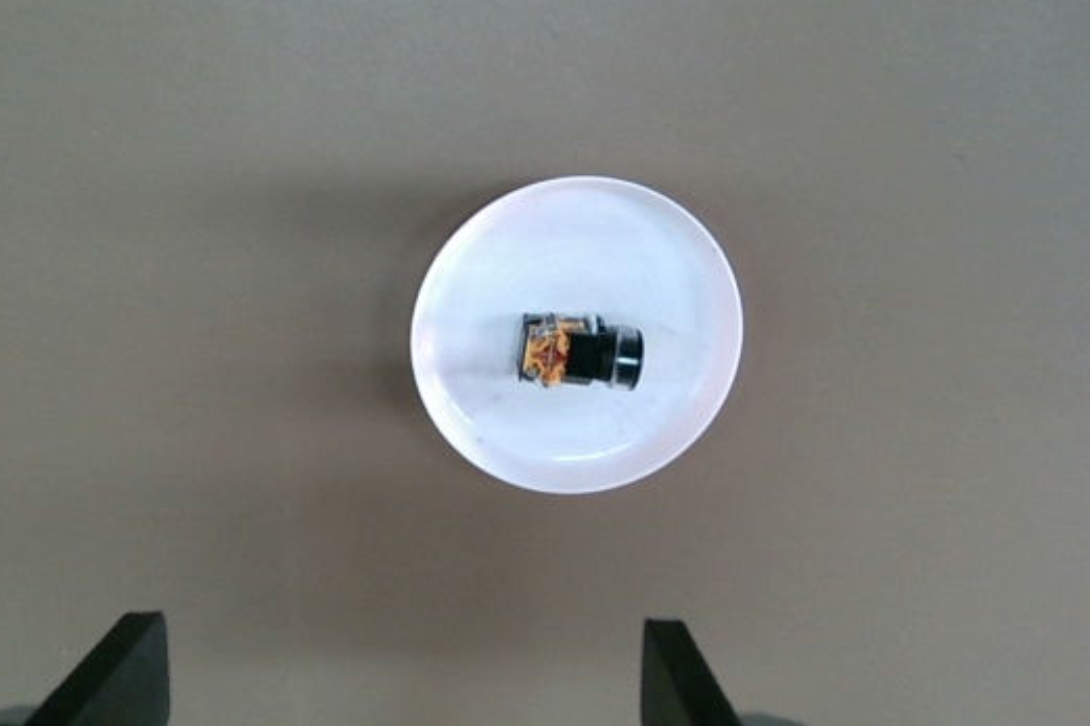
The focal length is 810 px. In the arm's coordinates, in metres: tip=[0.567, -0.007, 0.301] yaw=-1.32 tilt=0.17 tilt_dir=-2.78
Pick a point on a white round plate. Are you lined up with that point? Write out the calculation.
White round plate: pixel (570, 245)
Spot straight below the gripper: (428, 303)
Error right in the image: about 0.079 m
Error up in the image: about 0.028 m
Image right, in the arm's axes = (cos(yaw), sin(yaw)) = (cos(-1.32), sin(-1.32)) = (0.248, -0.969)
Image up, in the arm's axes = (-sin(yaw), cos(yaw)) = (0.969, 0.248)
Move = error right * image right + error up * image up = 0.079 * (0.248, -0.969) + 0.028 * (0.969, 0.248) = (0.047, -0.070) m
New position = tip + move = (0.567, -0.007) + (0.047, -0.070) = (0.614, -0.077) m
Length of the move = sqrt(0.047^2 + (-0.070)^2) = 0.084 m
Lined up (within 0.02 m)? 0.084 >= 0.02, so no
